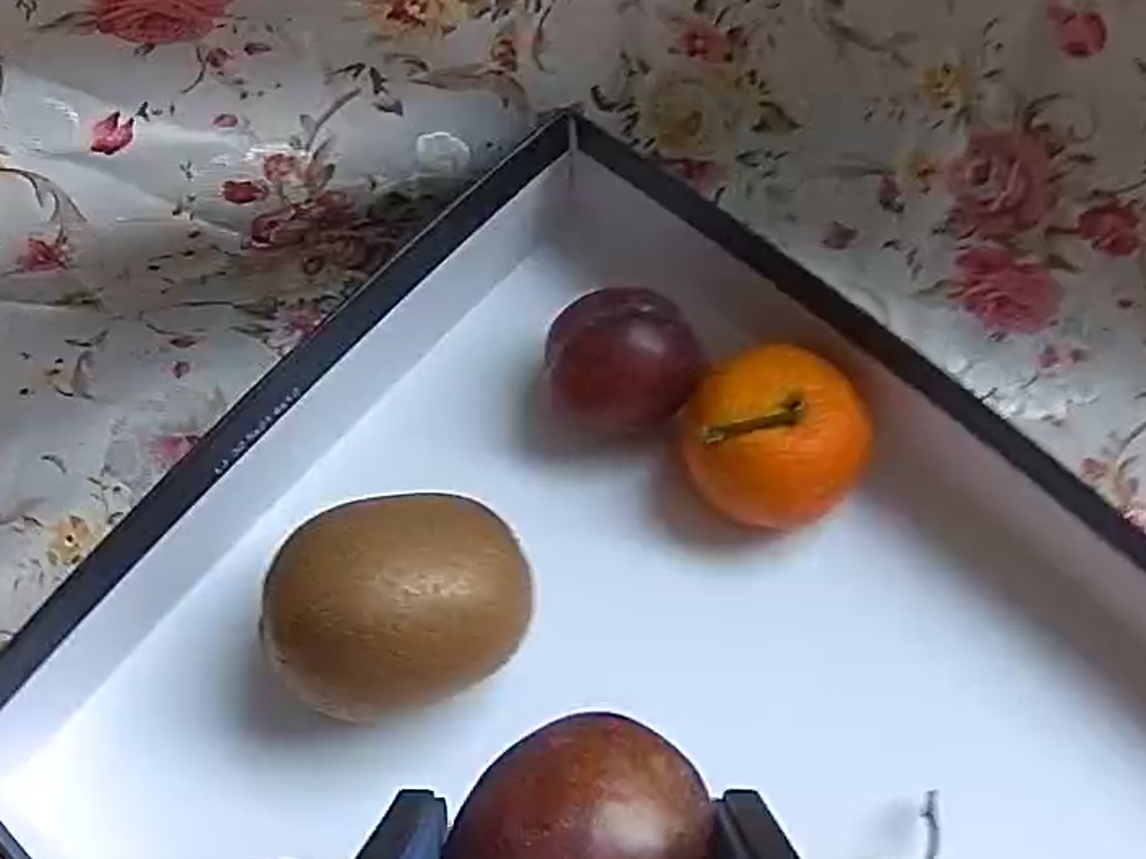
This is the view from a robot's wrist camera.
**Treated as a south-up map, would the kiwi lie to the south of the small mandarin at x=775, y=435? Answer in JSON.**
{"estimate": "no"}

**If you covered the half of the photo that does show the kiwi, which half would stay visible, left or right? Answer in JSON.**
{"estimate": "right"}

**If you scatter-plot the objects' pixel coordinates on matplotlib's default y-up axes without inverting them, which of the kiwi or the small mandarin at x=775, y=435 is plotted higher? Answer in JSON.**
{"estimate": "the kiwi"}

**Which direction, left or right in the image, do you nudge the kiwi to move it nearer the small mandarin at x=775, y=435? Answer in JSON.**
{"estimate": "right"}

